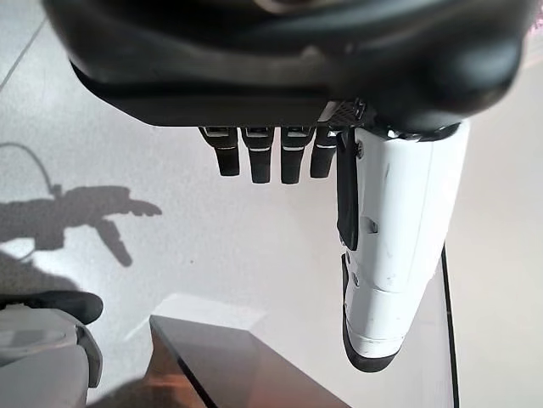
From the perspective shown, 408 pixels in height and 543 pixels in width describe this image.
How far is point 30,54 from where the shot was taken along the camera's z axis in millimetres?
524

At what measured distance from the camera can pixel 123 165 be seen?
22.69 inches

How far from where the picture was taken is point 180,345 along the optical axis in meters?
0.44

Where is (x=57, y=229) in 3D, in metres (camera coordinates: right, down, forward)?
(-0.386, 0.052, 0.487)

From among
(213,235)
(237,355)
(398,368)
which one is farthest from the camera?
(398,368)

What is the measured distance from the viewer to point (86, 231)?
1.685 ft

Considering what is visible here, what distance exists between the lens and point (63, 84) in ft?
1.79

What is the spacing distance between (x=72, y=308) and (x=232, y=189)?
416 mm

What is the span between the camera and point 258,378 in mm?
414

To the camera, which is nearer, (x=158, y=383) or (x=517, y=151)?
(x=158, y=383)

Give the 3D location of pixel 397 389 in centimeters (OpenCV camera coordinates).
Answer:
(47.2, 74.5, 108.7)

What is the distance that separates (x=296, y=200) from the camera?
2.996 ft

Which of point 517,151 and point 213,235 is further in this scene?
point 517,151

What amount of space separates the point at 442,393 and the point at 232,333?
1321mm

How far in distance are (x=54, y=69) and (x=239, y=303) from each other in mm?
639

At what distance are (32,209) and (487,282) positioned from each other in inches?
69.61

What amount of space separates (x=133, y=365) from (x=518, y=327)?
1583mm

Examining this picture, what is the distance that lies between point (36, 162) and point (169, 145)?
24.1cm

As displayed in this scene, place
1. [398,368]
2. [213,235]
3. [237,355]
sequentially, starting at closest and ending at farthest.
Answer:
[237,355] → [213,235] → [398,368]

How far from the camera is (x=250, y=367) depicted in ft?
1.48

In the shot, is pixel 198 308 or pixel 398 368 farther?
pixel 398 368

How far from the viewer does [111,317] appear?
514 mm

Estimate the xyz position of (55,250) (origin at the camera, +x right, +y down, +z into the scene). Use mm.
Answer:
(-384, 87, 480)
